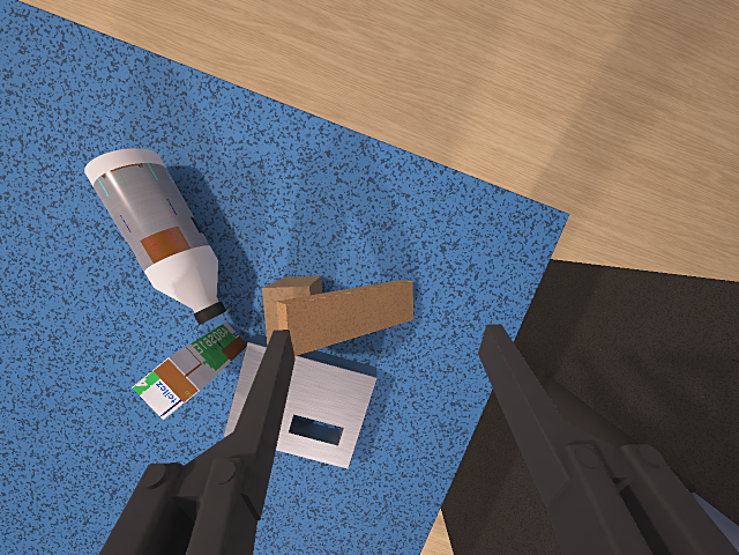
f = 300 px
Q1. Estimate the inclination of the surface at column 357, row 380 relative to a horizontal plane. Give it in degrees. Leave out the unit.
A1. 0

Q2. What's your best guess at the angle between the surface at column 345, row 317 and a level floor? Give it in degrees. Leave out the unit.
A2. 39

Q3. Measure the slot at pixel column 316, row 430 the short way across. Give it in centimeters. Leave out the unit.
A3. 2.4

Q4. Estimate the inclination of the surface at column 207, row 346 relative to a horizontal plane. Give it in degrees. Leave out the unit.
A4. 90

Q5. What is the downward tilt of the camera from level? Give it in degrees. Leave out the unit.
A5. 82

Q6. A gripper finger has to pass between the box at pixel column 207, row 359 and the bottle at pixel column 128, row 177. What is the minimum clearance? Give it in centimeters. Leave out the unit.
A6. 1.2

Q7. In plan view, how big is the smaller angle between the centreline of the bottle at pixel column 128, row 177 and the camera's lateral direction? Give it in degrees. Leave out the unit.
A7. 64

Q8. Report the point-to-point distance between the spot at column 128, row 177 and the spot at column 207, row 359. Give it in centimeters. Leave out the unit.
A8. 18.5

